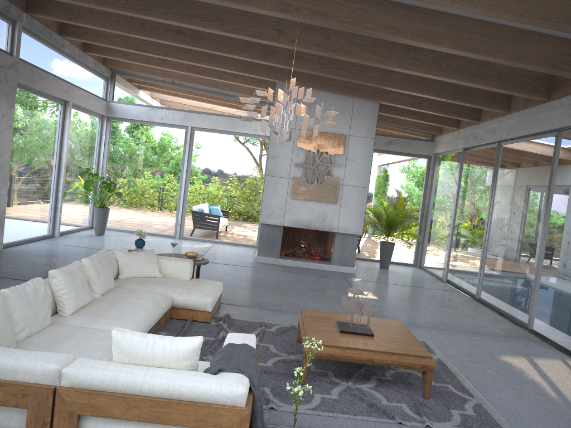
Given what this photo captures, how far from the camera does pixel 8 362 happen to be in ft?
8.19

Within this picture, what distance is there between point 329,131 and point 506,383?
20.0 feet

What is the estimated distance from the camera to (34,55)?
327 inches

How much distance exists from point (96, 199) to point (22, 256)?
3.26 meters

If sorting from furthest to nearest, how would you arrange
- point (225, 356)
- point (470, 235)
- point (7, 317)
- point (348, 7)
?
point (470, 235) → point (348, 7) → point (7, 317) → point (225, 356)

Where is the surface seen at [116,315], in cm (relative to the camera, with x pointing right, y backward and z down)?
(-141, -413, 85)

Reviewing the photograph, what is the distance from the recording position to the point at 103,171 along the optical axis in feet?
38.5

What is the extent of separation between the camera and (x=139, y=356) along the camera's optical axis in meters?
2.65

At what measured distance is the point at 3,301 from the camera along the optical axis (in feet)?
10.3

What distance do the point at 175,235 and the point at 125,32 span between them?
17.4 ft

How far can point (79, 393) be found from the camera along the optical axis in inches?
96.9

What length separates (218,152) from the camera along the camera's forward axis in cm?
1176

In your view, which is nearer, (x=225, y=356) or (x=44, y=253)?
(x=225, y=356)

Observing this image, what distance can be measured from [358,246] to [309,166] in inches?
124

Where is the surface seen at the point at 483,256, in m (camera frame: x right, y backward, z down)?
(3.42, -8.54, 0.74)

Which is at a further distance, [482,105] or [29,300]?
[482,105]

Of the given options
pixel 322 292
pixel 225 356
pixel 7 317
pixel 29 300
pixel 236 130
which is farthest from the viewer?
pixel 236 130

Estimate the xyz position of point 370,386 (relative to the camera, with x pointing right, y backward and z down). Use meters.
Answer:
(0.70, -4.05, 1.41)

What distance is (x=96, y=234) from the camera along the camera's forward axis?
10789 millimetres

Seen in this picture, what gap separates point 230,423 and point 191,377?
1.01 ft

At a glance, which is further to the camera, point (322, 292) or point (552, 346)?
point (322, 292)

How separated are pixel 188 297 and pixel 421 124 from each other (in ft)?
25.6

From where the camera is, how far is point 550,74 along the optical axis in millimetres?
6655
